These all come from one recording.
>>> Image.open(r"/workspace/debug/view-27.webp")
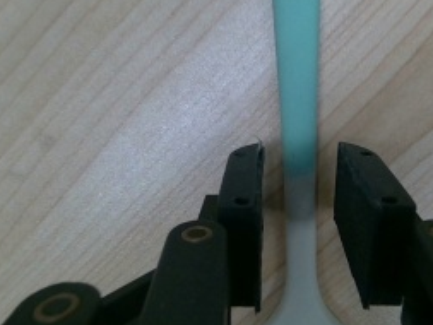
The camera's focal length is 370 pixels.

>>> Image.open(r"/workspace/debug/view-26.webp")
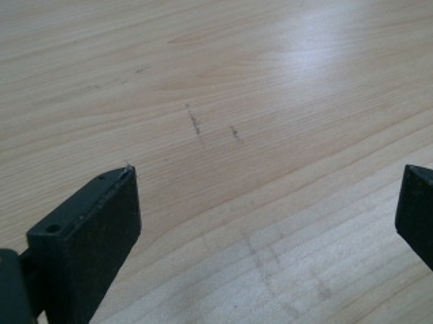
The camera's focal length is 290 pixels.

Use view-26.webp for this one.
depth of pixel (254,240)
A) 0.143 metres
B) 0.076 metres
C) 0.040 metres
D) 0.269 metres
A
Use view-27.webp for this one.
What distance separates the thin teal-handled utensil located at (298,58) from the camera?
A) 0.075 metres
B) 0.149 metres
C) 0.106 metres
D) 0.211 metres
C
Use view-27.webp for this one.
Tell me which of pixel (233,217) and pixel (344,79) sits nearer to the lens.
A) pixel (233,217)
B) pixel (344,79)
A
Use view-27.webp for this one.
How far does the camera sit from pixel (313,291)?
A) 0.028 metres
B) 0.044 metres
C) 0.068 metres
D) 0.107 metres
D
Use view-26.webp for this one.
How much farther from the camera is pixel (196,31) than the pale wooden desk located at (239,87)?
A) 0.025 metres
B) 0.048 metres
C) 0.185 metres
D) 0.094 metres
B
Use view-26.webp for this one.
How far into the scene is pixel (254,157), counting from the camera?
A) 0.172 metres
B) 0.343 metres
A
